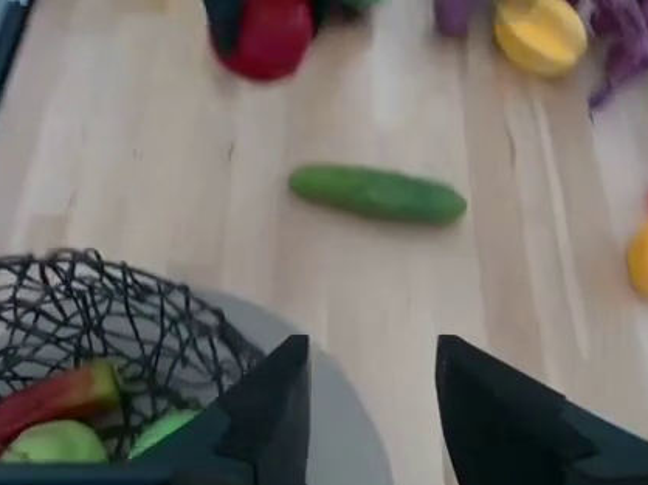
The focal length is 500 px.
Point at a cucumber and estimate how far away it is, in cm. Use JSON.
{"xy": [379, 192], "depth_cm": 45.0}
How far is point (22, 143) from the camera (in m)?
0.479
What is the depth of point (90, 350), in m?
0.384
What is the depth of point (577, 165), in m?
0.520
